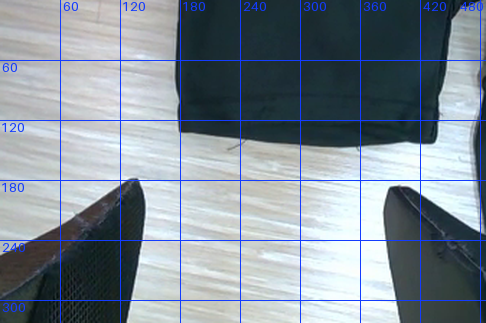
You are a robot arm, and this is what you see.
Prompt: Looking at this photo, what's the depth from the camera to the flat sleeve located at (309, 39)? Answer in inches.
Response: 11.6

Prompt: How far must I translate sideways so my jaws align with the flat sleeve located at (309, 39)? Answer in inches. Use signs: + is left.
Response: -0.8

